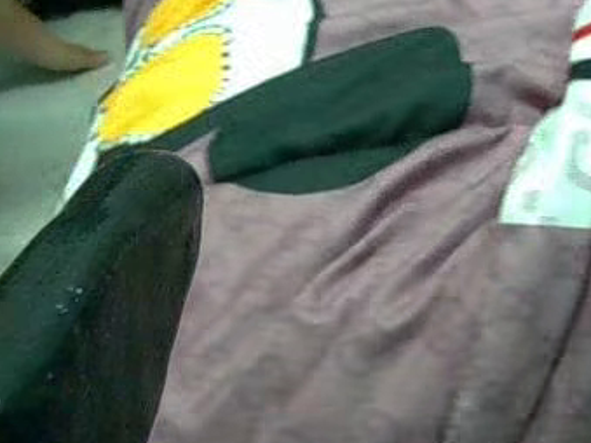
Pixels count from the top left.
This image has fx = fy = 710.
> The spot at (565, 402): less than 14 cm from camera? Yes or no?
no
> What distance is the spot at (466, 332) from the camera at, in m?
around 0.185 m
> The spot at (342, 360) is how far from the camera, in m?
around 0.197 m
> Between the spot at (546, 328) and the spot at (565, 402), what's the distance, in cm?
around 2.0 cm
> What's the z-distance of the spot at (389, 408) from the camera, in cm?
around 19.0 cm
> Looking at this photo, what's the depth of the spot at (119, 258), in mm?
around 74 mm
